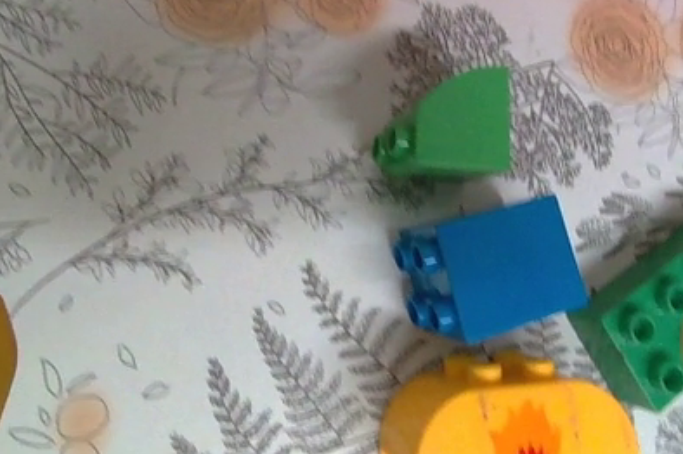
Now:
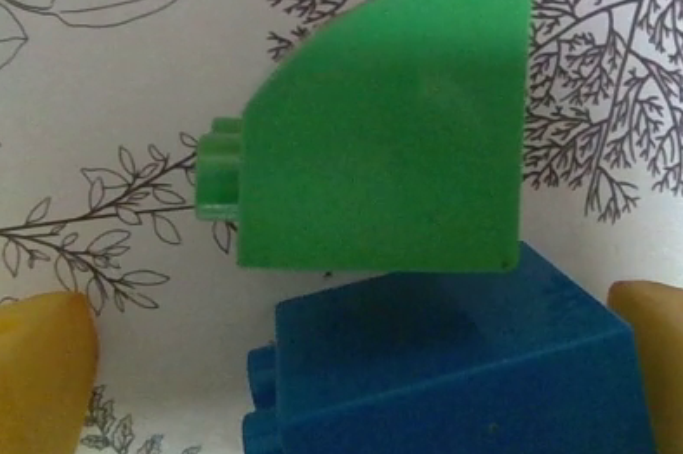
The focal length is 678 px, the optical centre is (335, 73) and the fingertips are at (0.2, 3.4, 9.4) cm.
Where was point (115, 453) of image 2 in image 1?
[319, 300]
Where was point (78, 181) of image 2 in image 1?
[308, 164]
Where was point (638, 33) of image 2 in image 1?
[544, 114]
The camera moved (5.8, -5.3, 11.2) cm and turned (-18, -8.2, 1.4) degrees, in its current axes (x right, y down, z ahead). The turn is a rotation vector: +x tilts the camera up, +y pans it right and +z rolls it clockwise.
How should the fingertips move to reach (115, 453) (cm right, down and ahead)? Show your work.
Same point in image 1: (319, 300)
Lens distortion: small
Without the rotation = (319, 300) rotated by (18, 8.2, -1.4) degrees = (418, 79)
Parallax in y = 79 - 453 = -374 px
Pixels from centre = 79 - 73 = 6 px
Depth = (focal length × move down - pixels from centre × move ahead) / parallax = (678 × (-5.3) - 6 × 11.2) / (-374) = (-3593.4 - 67.2) / (-374) = -3660.6 / (-374) = 9.8 cm
Right of the camera = (x - centre x) × depth / focal length = (115 - 335) × 9.8 / 678 = -3.2 cm
Down from the camera = (y - centre y) × depth / focal length = (453 - 73) × 9.8 / 678 = 5.5 cm
Offset = (right, down, depth) - fingertips = (-3.2, 5.5, 9.8) - (0.2, 3.4, 9.4) = (-3.4, 2.1, 0.4) cm
Would the fingertips close on that exact spot? no
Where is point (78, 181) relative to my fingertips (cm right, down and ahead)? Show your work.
Same point in image 1: (308, 164)
Lens distortion: small
Without the rotation = (308, 164) rotated by (18, 8.2, -1.4) degrees = (406, -52)
Parallax in x = 406 - 78 = 328 px
Pixels from centre = 406 - 335 = 71 px
Depth = (focal length × move right - pixels from centre × move ahead) / parallax = (678 × 5.8 - 71 × 11.2) / 328 = (3932.4 - 795.2) / 328 = 3137.2 / 328 = 9.6 cm
Right of the camera = (x - centre x) × depth / focal length = (78 - 335) × 9.6 / 678 = -3.6 cm
Down from the camera = (y - centre y) × depth / focal length = (181 - 73) × 9.6 / 678 = 1.5 cm
Offset = (right, down, depth) - fingertips = (-3.6, 1.5, 9.6) - (0.2, 3.4, 9.4) = (-3.8, -1.9, 0.2) cm
Would the fingertips close on that exact spot? maybe
